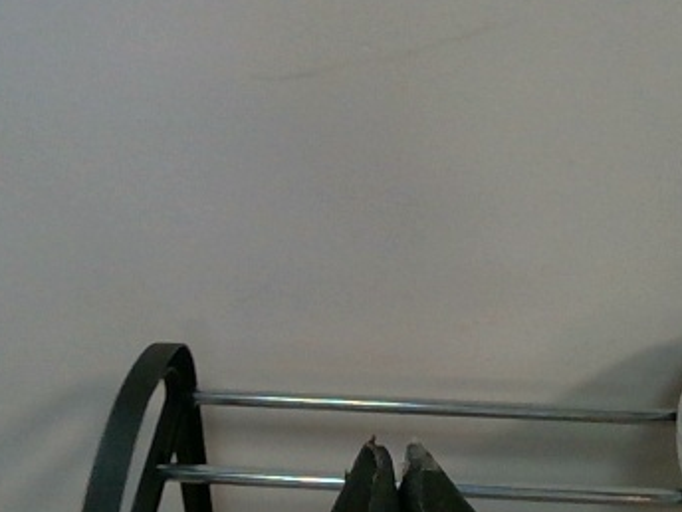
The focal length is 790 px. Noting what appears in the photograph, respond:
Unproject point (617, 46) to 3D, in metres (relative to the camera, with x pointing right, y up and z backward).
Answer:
(0.123, 0.093, -0.360)

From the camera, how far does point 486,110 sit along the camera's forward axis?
377 millimetres

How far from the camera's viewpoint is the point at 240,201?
408 mm

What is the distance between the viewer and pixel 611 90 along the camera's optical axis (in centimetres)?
37.1

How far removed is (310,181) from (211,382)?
0.487 feet

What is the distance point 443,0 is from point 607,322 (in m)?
0.198

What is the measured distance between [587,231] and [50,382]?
0.330m

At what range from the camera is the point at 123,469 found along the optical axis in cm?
31.1

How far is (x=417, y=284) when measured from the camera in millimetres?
428

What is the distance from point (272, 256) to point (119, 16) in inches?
5.54

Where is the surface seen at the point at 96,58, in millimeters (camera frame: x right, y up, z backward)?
(-114, 92, -371)

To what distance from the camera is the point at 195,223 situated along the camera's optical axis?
41.7 centimetres

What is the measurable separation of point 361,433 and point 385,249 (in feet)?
0.430

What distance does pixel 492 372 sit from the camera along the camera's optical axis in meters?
0.457

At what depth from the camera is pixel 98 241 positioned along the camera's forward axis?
42.8cm

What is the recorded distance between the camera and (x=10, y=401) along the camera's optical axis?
497 millimetres

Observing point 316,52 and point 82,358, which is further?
point 82,358

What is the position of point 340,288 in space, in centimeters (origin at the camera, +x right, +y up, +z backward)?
(-0.1, -1.8, -43.1)

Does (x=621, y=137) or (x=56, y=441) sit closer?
(x=621, y=137)

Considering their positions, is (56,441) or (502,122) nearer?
(502,122)

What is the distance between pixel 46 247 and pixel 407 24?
8.99 inches
